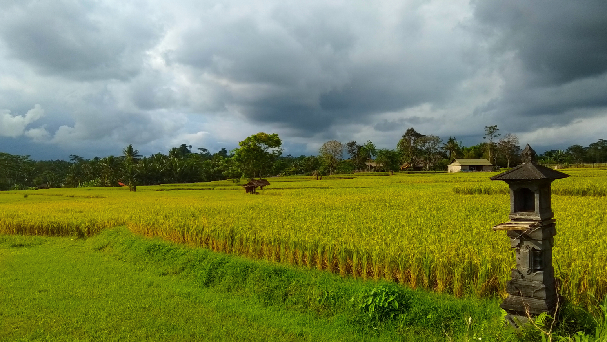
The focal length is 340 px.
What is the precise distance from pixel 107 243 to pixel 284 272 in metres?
7.23

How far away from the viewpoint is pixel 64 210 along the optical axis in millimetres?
16217

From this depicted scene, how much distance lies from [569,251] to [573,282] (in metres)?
1.43

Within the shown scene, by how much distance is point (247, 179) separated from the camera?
154 feet

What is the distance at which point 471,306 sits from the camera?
4431mm

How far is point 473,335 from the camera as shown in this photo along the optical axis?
354 centimetres

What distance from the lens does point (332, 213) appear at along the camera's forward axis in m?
11.6

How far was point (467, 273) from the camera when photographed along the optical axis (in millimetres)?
4964

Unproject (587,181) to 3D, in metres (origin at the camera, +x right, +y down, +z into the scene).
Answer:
(16.92, 0.64, 20.08)

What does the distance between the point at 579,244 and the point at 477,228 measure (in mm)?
2119

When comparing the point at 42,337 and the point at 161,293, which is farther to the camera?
the point at 161,293

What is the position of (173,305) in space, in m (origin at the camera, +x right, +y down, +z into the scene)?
(-2.20, 2.27, 5.74)

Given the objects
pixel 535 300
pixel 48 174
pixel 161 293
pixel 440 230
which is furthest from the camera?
pixel 48 174

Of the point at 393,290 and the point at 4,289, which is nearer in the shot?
the point at 393,290

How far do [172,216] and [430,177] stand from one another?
36.0 meters

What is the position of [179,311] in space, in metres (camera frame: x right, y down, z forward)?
(-2.00, 2.27, 5.48)

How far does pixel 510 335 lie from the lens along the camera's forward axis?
131 inches

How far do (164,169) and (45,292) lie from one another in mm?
53704

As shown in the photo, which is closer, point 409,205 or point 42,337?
point 42,337

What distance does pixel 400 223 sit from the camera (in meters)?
8.92

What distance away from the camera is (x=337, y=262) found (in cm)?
640

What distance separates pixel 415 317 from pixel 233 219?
7022 millimetres

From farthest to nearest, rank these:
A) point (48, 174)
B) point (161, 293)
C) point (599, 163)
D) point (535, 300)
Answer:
point (48, 174) > point (599, 163) > point (161, 293) > point (535, 300)
